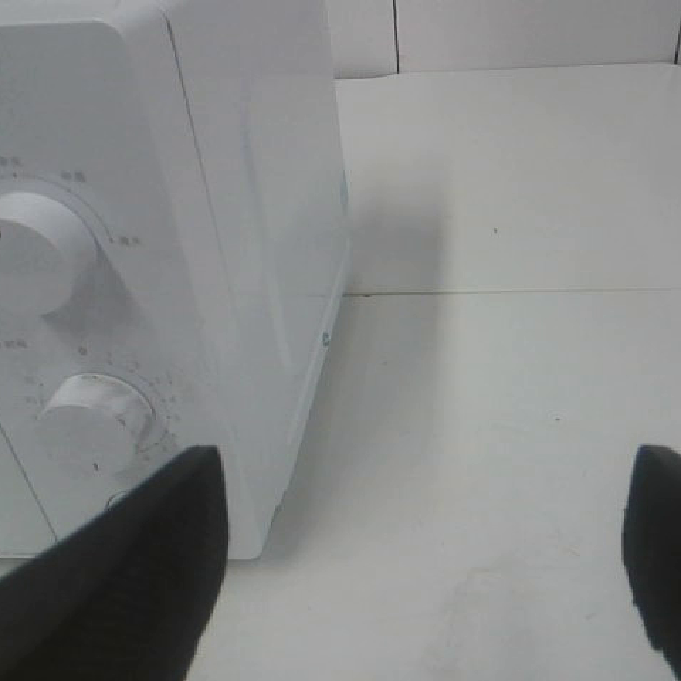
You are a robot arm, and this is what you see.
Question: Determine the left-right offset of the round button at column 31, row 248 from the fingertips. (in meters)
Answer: 0.117 m left, approximately.

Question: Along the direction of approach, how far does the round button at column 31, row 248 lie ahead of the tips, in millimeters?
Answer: Still 113 mm.

